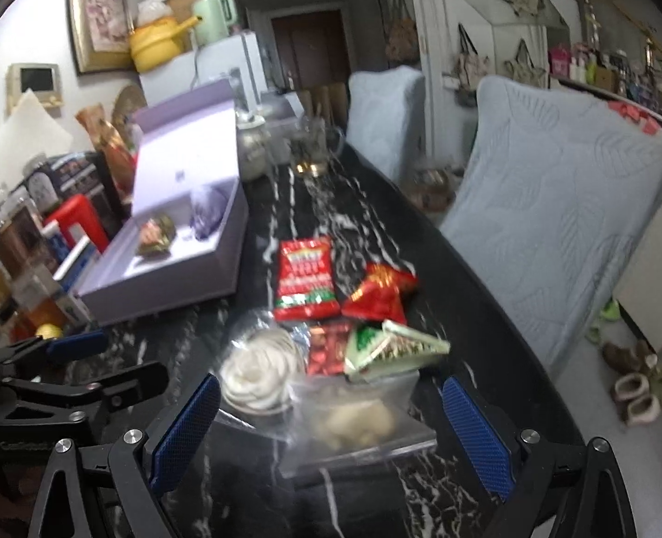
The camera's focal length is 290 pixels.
Any idea how far pixel (x=140, y=442) is from pixel (x=231, y=131)? (in mm)
Answer:
The 3D distance between pixel (x=140, y=442) and pixel (x=231, y=131) comes to 526 mm.
Where along the depth axis is pixel (x=183, y=378), counting from the camera? (in mm)
Answer:
The estimated depth of pixel (x=183, y=378) from the camera is 222 mm.
Estimate how far from the lens pixel (x=382, y=194) is. (in mm)
Answer:
The z-distance from the camera to pixel (x=382, y=194) is 438 mm.
What's the range from the camera to pixel (x=231, y=131)? (in mm)
Answer:
The photo places pixel (x=231, y=131) at a depth of 465 mm.
So which is further, pixel (x=140, y=442) or pixel (x=497, y=363)?
Answer:
Seen from the camera, of pixel (x=140, y=442) and pixel (x=497, y=363) the further one is pixel (x=497, y=363).
Does pixel (x=417, y=362) lie beyond 100 mm of the camera?
Answer:
Yes.
Please determine how far apart pixel (x=417, y=362) and pixel (x=382, y=194) are. (in mm)
Answer:
From pixel (x=417, y=362) to pixel (x=382, y=194) it is 311 mm.
What's the depth of pixel (x=169, y=447) in this frame? (in mm)
Answer:
From the lens, pixel (x=169, y=447) is about 62 mm away.
